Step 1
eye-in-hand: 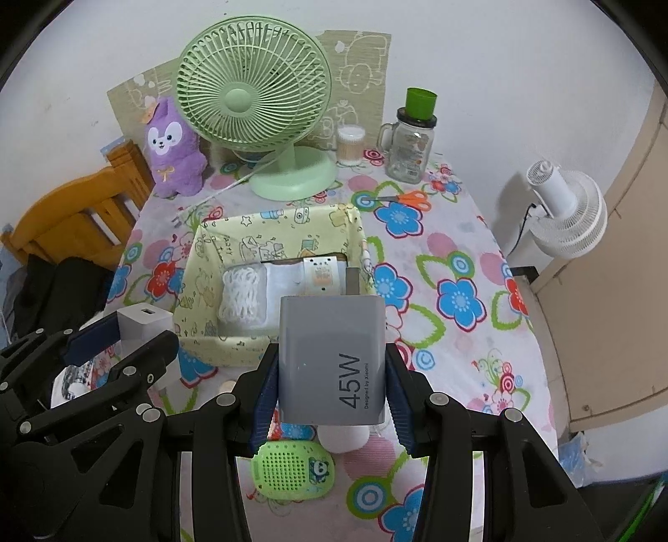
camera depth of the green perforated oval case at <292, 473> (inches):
8.8
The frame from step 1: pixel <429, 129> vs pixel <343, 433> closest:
pixel <343, 433>
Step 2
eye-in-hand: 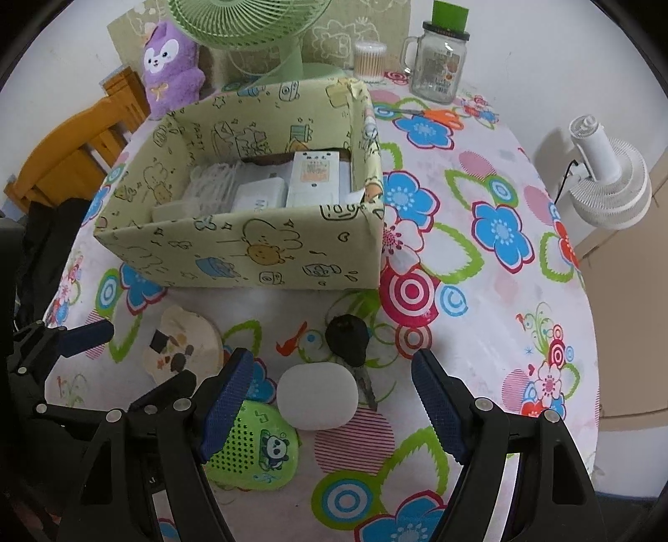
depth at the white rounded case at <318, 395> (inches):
6.4
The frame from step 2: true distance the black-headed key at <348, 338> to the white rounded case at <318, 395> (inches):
1.9
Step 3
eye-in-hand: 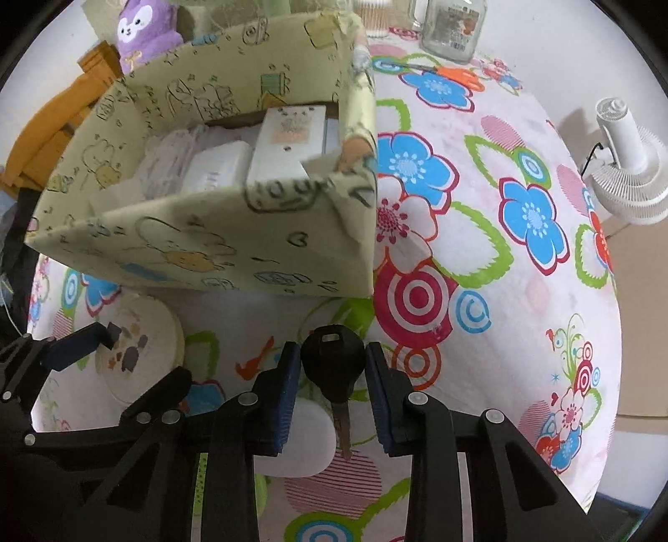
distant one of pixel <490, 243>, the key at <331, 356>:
pixel <490, 243>
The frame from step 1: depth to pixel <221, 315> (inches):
11.7
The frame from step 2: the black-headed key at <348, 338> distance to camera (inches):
7.3
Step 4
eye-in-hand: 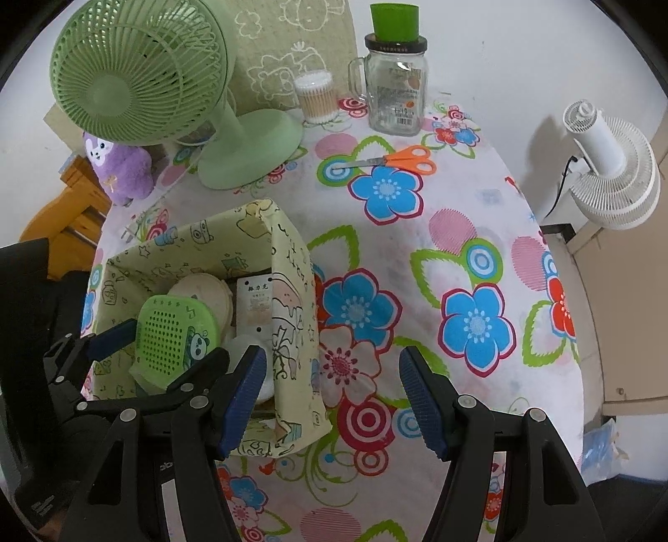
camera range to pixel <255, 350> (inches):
4.5
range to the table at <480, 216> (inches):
9.6
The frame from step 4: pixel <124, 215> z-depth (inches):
14.3
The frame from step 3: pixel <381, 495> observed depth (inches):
4.6
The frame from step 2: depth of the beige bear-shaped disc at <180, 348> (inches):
7.2
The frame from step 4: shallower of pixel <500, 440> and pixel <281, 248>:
pixel <500, 440>
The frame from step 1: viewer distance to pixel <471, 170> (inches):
24.0
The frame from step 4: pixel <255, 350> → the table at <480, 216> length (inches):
10.3
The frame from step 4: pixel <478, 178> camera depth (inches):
10.3
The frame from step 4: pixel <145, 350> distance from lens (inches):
6.4
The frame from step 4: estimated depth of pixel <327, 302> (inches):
9.5
